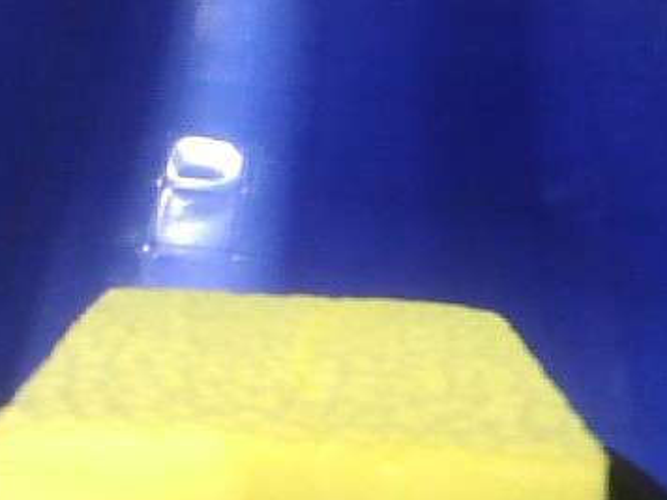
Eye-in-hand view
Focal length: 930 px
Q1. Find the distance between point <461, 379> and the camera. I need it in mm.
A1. Looks like 92 millimetres.

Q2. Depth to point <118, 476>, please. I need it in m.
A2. Its depth is about 0.073 metres.

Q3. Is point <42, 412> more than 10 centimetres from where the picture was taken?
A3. no

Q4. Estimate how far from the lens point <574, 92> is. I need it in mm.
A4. Looks like 453 millimetres.

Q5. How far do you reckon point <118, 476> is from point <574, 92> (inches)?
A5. Somewhere around 16.3 inches.

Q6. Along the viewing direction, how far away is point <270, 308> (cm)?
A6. The depth is 10.6 centimetres.

